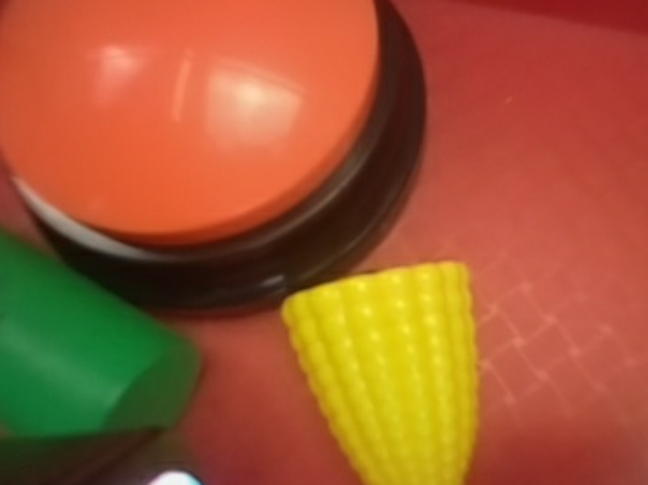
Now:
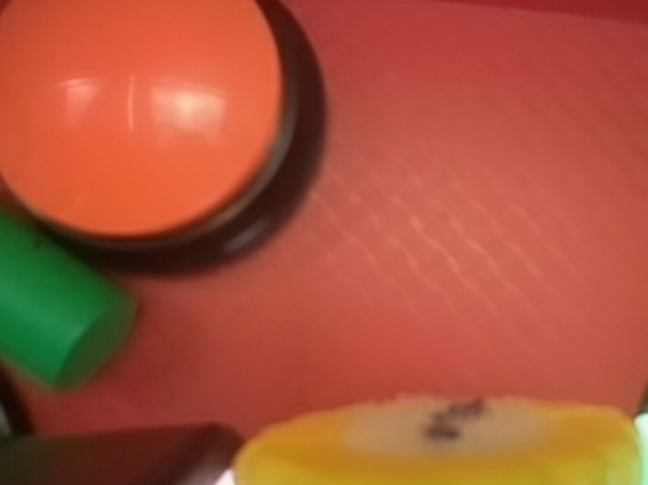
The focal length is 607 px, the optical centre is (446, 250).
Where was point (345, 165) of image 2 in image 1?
[440, 203]
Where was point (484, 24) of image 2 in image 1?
[629, 54]
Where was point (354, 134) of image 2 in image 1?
[456, 166]
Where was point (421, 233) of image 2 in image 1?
[532, 301]
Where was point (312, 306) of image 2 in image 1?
hidden
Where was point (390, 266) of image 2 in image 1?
[486, 340]
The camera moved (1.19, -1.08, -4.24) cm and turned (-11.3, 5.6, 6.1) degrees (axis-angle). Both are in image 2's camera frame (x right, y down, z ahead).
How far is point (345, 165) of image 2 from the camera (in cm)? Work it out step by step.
Same point in image 1: (440, 203)
Lens distortion: small
With the camera's turn undone = (440, 203) rotated by (11.3, -5.6, -6.1) degrees = (367, 83)
Parallax in y = 83 − 165 = -82 px
Pixels from centre = 83 − 250 = -167 px
Depth = (focal length × move down − pixels from centre × move ahead) / parallax = (607 × (-1.08) − (-167) × (-4.24)) / (-82) = (-655.56 − 708.08) / (-82) = -1363.64 / (-82) = 16.6 cm
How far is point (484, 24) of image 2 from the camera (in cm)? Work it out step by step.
Same point in image 1: (629, 54)
Lens distortion: small
With the camera's turn undone = (629, 54) rotated by (11.3, -5.6, -6.1) degrees = (550, -99)
Parallax in y = -99 − 24 = -123 px
Pixels from centre = -99 − 250 = -349 px
Depth = (focal length × move down − pixels from centre × move ahead) / parallax = (607 × (-1.08) − (-349) × (-4.24)) / (-123) = (-655.56 − 1479.76) / (-123) = -2135.32 / (-123) = 17.4 cm
